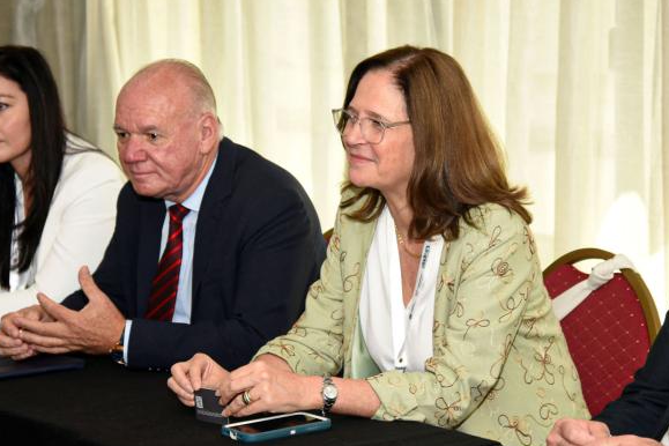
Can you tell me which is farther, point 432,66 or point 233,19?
point 233,19

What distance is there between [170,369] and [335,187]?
2008 millimetres

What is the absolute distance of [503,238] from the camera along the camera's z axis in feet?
7.57

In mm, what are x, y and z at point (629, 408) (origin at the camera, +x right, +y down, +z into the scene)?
(573, 361, 2193)

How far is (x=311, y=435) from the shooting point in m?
1.93

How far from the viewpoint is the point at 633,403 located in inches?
86.6

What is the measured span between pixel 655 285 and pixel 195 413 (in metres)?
1.93

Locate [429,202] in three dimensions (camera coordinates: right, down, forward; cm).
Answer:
(20, -4, 235)

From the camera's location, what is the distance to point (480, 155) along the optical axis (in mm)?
2383

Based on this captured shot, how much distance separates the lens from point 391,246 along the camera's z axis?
2485mm

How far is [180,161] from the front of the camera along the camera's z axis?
2893 millimetres

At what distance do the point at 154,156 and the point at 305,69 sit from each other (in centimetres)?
174

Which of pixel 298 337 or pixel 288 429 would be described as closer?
pixel 288 429

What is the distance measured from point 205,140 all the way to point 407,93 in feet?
2.55

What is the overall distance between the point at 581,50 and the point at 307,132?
1309 mm

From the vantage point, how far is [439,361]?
2.23 metres

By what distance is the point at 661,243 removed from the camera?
349cm

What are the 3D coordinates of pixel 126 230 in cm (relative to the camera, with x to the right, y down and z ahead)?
(-56, 2, 306)

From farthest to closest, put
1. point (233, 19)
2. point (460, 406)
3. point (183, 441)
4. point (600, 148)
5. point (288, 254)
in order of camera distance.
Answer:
point (233, 19)
point (600, 148)
point (288, 254)
point (460, 406)
point (183, 441)

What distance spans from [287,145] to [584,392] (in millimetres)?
2084

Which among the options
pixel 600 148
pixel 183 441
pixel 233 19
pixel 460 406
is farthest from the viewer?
pixel 233 19

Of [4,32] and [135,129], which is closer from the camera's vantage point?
[135,129]

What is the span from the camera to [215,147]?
3011mm
